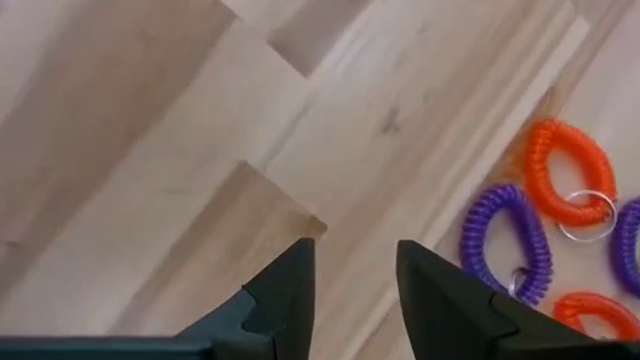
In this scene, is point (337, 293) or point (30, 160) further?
point (337, 293)

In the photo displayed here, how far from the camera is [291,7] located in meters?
0.153

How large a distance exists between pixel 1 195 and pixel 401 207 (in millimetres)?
145

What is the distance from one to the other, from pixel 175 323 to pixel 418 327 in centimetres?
9.7

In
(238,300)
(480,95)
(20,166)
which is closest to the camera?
(238,300)

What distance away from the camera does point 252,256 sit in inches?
5.99

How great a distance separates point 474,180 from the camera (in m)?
0.181

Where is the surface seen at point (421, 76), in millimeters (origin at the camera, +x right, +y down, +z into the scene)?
(44, -45, 171)

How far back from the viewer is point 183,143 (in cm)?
14.3

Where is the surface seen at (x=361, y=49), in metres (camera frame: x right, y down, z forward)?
(0.017, -0.054, 0.162)

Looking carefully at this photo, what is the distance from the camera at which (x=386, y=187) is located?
168mm

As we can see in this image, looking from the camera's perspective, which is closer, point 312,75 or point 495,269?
point 312,75

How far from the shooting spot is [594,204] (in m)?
0.190

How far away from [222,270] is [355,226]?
2.22 inches

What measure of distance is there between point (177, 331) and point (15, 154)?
0.081 metres

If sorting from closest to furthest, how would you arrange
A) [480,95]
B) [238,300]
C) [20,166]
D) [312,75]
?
[238,300] < [20,166] < [312,75] < [480,95]

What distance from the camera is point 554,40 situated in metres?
0.193

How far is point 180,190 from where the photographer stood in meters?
0.143

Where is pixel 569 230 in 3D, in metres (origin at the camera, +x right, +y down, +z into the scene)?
(0.130, 0.027, 0.200)

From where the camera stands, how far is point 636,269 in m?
0.204

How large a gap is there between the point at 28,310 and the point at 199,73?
0.099 metres

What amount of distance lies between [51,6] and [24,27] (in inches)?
0.42

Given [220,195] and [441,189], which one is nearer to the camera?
[220,195]
